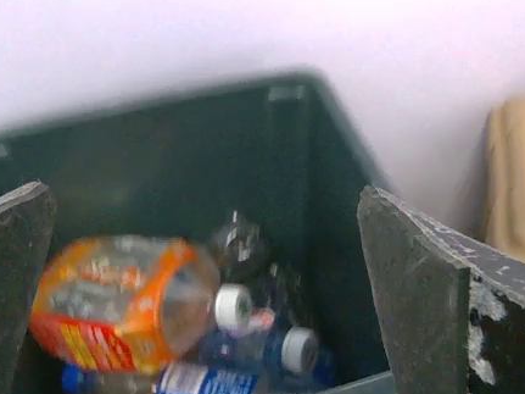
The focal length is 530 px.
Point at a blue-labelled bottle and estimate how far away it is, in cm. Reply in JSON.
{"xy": [196, 392], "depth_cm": 38.7}
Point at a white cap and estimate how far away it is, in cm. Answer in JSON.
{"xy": [301, 339], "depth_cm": 40.3}
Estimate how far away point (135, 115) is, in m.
0.441
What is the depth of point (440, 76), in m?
0.557
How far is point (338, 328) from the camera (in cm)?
45.6
